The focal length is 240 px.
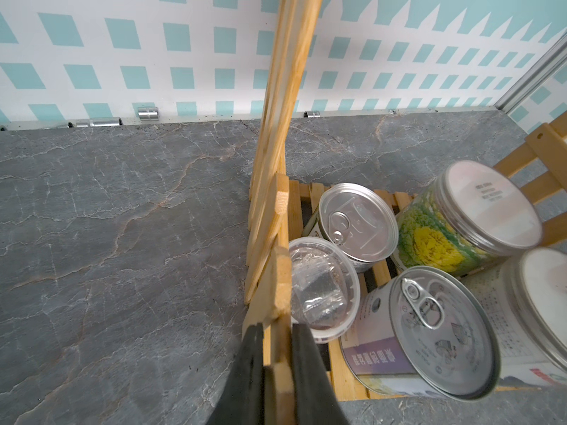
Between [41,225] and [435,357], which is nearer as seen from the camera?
[435,357]

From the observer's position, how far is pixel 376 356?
0.175 metres

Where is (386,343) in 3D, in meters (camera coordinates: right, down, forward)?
(0.068, 0.082, 0.163)

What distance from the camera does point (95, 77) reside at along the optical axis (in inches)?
11.54

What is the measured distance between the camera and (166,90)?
13.23 inches

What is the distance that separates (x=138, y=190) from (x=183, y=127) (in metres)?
0.113

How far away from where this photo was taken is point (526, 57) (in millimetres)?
534

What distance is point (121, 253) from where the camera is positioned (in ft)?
0.759

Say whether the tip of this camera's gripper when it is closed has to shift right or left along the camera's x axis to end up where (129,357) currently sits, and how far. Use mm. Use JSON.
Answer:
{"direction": "left", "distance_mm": 124}

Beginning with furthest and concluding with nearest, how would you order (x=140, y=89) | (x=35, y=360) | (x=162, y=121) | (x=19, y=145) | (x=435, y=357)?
(x=162, y=121) > (x=140, y=89) > (x=19, y=145) > (x=35, y=360) > (x=435, y=357)

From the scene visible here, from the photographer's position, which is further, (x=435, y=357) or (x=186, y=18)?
(x=186, y=18)

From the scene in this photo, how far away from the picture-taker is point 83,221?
0.238 m

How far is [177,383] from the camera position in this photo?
0.194 metres

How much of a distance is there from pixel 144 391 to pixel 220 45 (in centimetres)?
36.7

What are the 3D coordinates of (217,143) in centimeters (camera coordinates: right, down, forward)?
(-9.5, -9.3, 33.2)

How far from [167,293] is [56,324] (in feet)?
0.282

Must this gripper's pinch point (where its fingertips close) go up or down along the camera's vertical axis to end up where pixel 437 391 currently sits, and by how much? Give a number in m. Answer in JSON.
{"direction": "down", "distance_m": 0.050}

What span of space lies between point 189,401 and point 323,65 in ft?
1.453

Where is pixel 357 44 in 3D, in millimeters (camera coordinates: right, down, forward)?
(118, -254, 381)

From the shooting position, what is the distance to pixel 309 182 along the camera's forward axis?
13.16 inches

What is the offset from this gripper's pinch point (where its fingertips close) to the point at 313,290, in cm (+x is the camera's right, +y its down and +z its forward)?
(2.5, 0.5, 7.8)

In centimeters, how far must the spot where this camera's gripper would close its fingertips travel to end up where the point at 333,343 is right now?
14.5

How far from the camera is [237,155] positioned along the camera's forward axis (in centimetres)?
32.9

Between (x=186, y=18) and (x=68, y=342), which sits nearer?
(x=68, y=342)

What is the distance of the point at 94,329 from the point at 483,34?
2.340ft

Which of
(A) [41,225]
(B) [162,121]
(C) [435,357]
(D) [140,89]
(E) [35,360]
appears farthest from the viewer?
(B) [162,121]

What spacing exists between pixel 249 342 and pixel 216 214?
0.209m
